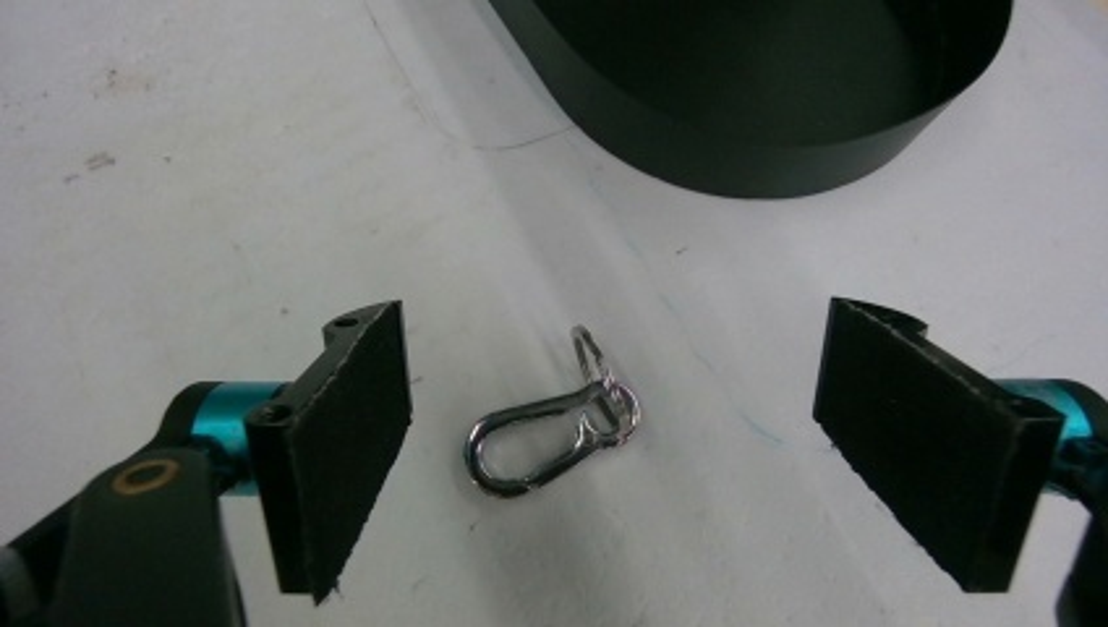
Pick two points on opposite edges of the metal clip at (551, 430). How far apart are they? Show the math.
True size ≈ 4.5 cm
Endpoints: (488, 493), (609, 375)
Apparent size = √((609 − 488)² + (493 − 375)²) = 169 px
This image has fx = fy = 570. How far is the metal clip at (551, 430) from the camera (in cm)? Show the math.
Distance = focal length × true size ÷ apparent size = 570 × 4.5 ÷ 169 = 15.2 cm
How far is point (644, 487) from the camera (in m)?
0.15
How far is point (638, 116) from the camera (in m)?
0.16
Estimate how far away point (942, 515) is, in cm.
7.2
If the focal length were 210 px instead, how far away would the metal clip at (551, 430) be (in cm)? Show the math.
Distance = focal length × true size ÷ apparent size = 210 × 4.5 ÷ 169 = 5.6 cm
